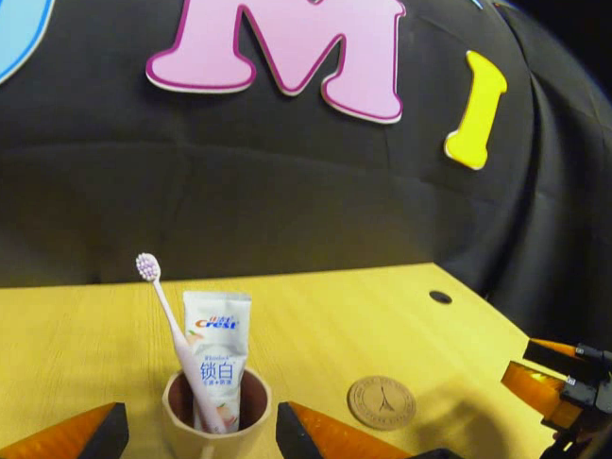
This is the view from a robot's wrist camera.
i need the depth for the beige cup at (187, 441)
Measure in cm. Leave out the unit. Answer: 13.8
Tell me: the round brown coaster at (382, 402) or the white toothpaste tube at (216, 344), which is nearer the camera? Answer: white toothpaste tube
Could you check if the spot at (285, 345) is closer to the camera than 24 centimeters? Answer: no
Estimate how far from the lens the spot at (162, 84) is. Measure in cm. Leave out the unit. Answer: 26.5
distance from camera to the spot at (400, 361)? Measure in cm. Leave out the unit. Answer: 38.6
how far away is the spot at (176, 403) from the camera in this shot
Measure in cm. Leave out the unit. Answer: 16.6
